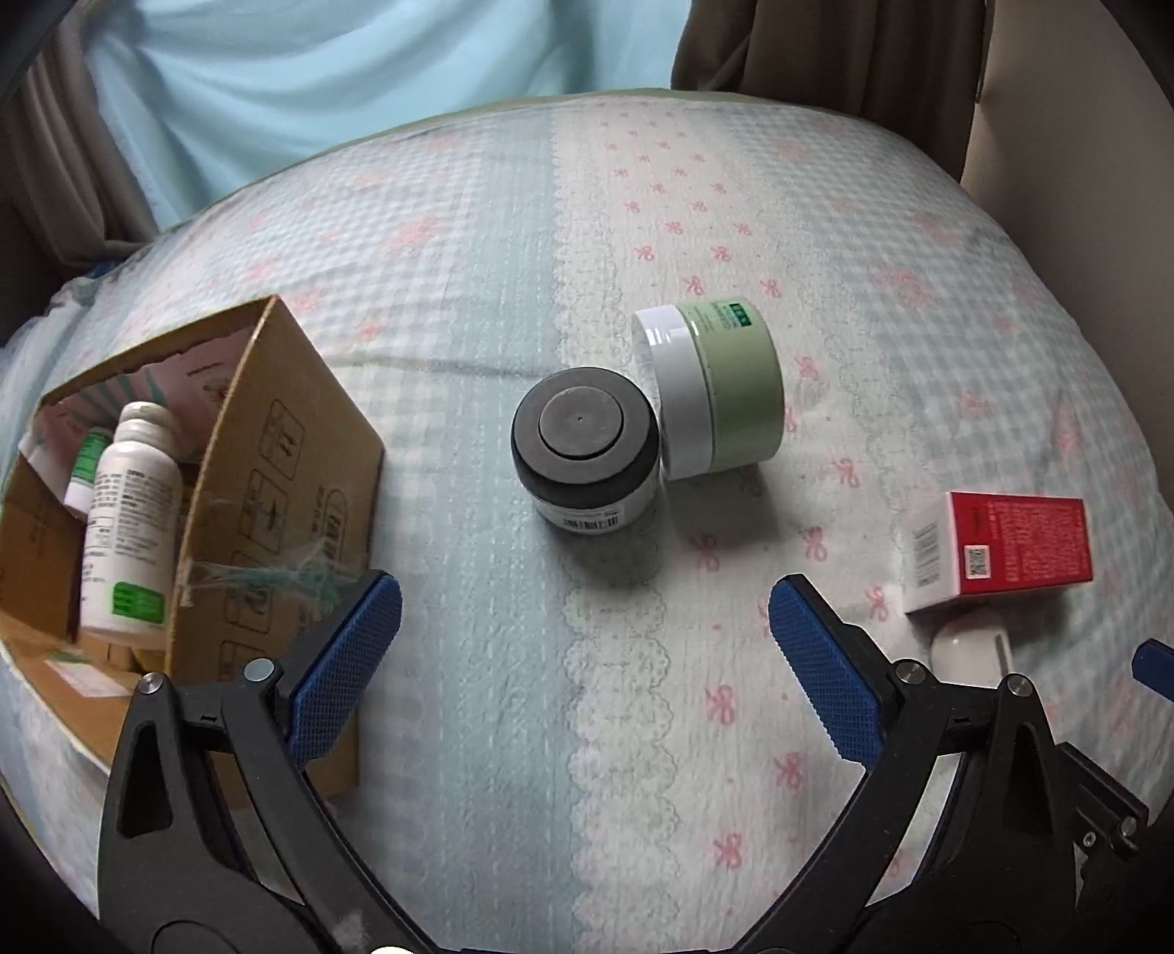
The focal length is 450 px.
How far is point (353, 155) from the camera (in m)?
0.41
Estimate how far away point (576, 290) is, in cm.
24.6
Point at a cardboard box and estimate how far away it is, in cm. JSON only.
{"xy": [972, 544], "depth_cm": 11.9}
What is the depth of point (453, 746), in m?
0.14
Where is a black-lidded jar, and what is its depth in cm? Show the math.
Location: (585, 442)
Edge pixels: (512, 450), (659, 450)
Size in pixels = 659 - 512 = 147 px
Real size ≈ 5.0 cm
Distance from the camera = focal length · real size / size in pixels = 450 · 5.0 / 147 = 15.3 cm
